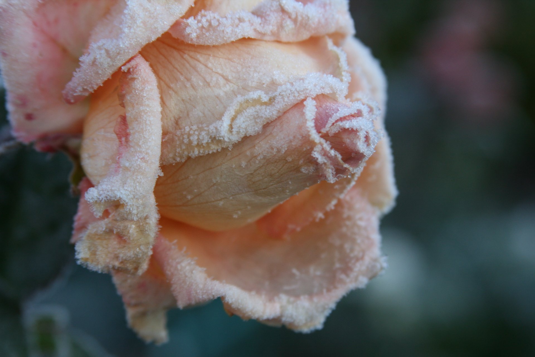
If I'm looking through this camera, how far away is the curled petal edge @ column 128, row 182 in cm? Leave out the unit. 13.1
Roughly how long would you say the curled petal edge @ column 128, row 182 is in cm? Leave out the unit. 3.9
